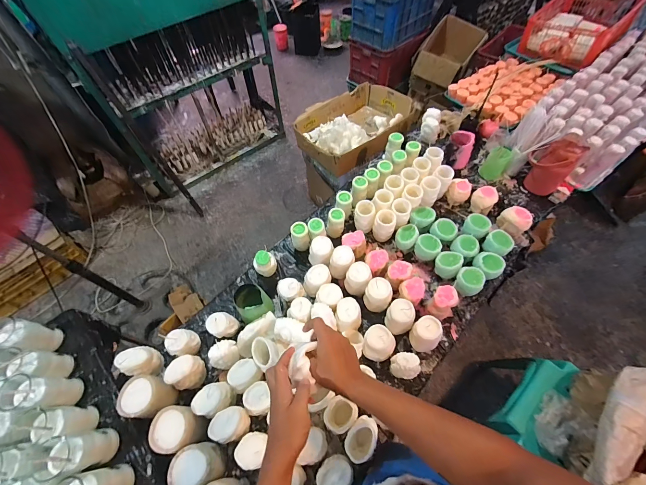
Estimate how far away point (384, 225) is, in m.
0.863
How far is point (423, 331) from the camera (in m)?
0.661
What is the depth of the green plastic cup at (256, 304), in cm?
77.7
